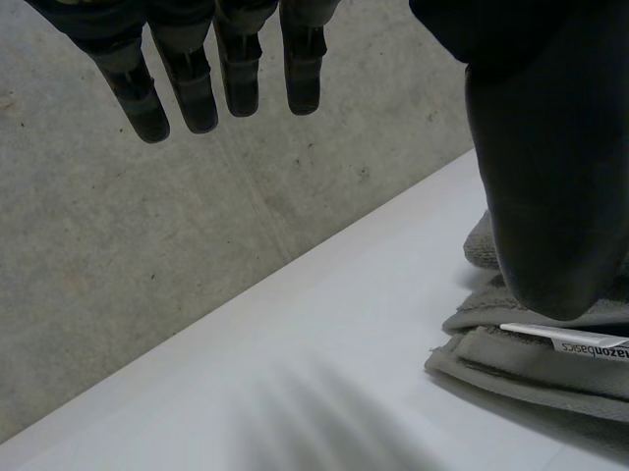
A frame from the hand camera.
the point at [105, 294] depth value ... 23.0 in.
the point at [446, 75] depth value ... 32.2 in.
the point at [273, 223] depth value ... 27.0 in.
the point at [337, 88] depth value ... 28.3 in.
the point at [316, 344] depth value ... 15.8 in.
